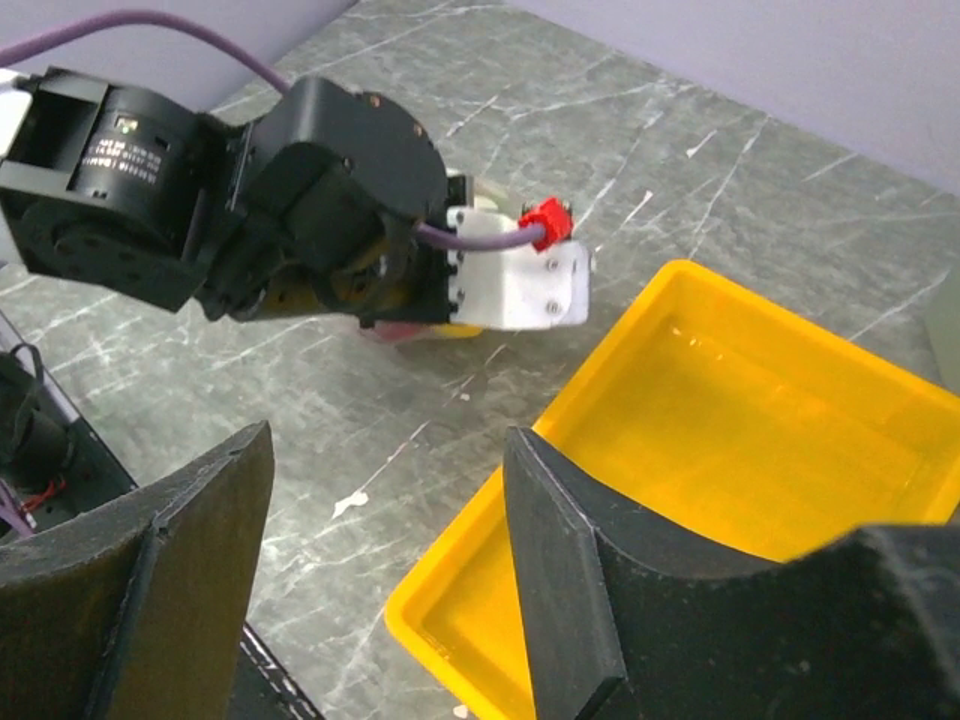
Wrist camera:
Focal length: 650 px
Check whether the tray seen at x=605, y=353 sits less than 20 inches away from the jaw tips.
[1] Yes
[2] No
1
